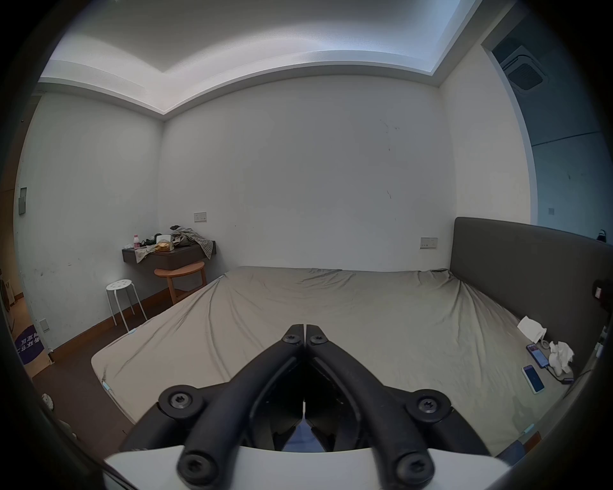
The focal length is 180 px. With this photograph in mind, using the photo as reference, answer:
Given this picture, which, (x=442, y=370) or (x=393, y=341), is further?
(x=393, y=341)

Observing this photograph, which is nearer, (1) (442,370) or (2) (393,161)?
(1) (442,370)

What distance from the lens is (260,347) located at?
0.61 meters

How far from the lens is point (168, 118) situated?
153.2 cm

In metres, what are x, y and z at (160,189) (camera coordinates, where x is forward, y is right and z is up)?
(1.726, -1.837, 0.705)

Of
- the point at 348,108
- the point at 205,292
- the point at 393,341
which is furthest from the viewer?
the point at 348,108

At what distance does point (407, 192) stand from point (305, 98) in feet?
4.08

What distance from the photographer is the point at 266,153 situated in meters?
1.47

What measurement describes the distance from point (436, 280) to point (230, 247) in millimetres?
1855

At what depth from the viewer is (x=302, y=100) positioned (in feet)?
4.33

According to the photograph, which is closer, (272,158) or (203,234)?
(272,158)

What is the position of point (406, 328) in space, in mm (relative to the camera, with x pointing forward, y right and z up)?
(681, 448, -371)

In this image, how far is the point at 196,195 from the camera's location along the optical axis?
1646 millimetres

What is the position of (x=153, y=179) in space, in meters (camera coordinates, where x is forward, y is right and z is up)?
(1.618, -1.902, 0.826)

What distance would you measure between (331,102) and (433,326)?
5.950 feet

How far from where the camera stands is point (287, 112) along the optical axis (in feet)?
4.48

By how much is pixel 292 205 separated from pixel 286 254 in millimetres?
428

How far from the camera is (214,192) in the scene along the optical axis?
1.61 meters

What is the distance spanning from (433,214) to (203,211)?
2194 mm

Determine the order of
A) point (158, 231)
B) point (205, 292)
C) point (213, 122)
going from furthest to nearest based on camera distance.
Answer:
point (158, 231) → point (213, 122) → point (205, 292)

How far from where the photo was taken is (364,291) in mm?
1102

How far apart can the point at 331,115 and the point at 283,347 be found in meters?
1.73

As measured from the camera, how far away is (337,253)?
151.7cm
